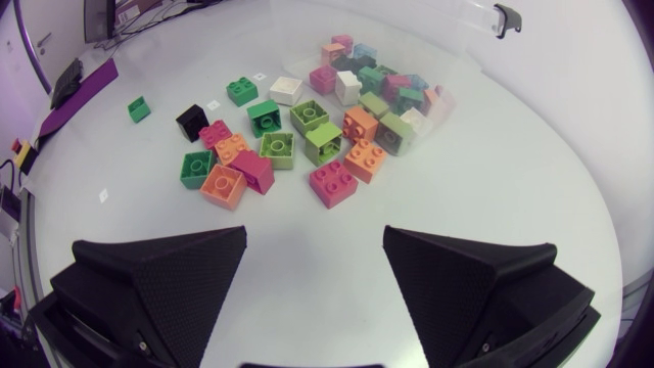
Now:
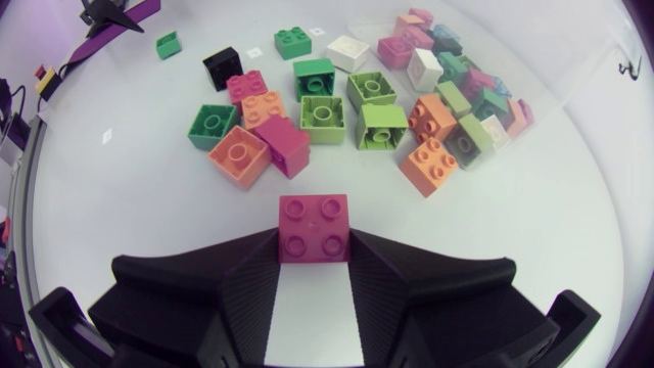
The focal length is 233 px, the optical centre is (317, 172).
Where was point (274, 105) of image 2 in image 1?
[240, 144]
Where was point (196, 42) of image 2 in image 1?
[161, 103]
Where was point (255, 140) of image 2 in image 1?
[233, 171]
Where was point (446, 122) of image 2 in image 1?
[369, 124]
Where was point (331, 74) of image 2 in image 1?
[277, 110]
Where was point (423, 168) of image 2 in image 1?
[358, 162]
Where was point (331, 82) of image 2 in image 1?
[278, 117]
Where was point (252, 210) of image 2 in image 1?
[241, 223]
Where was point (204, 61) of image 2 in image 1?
[177, 120]
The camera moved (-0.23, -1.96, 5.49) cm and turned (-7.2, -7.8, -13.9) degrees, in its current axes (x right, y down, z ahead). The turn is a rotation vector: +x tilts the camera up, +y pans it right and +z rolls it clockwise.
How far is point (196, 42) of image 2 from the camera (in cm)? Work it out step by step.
Match in image 1: (161, 103)
Lens distortion: too large to triangulate
Depth ≈ 24.9 cm
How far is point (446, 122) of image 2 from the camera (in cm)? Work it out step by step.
Match in image 1: (369, 124)
Lens distortion: too large to triangulate
Depth ≈ 15.4 cm
